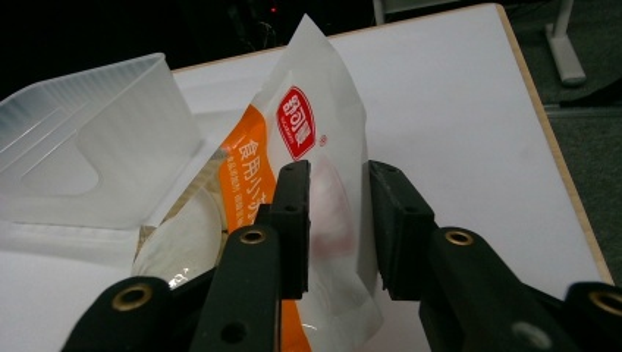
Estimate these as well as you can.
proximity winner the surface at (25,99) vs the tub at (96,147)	tub at (96,147)
